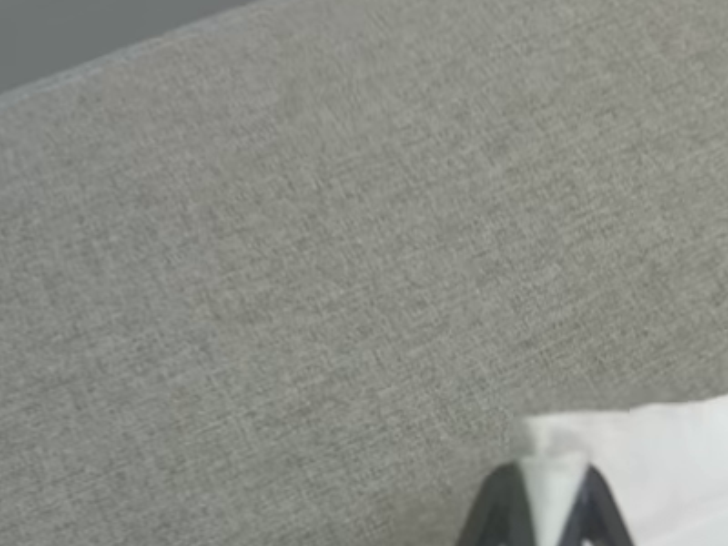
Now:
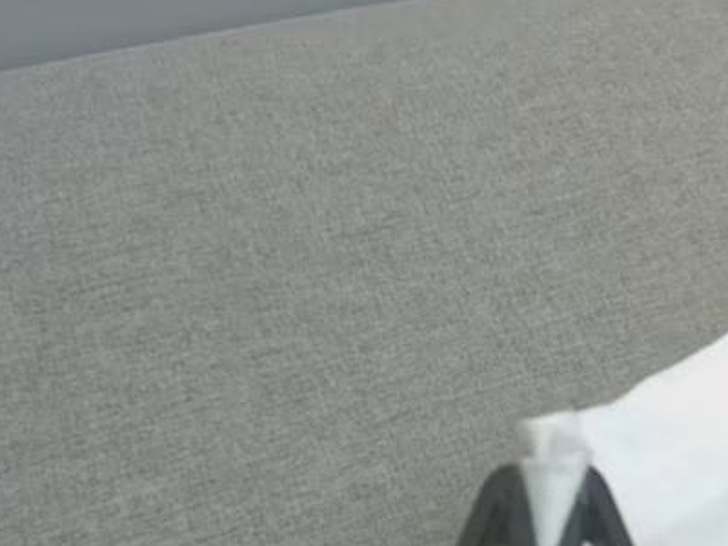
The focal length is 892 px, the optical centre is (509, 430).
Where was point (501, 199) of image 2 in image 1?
[476, 328]
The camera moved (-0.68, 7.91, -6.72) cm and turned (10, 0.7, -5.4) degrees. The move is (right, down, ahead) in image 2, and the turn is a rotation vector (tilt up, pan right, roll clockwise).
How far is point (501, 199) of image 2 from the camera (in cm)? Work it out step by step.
Same point in image 1: (476, 328)
Lens distortion: small
Corrected for the turn = (476, 328) rotated by (-10, -0.7, 5.4) degrees = (468, 481)
Parallax in y = 481 - 199 = 282 px
Pixels from centre = 481 - 430 = 51 px
Depth = (focal length · move down - pixels from centre · move ahead) / parallax = (892 · 7.91 - 51 · (-6.72)) / 282 = (7055.72 - (-342.72)) / 282 = 7398.44 / 282 = 26.2 cm
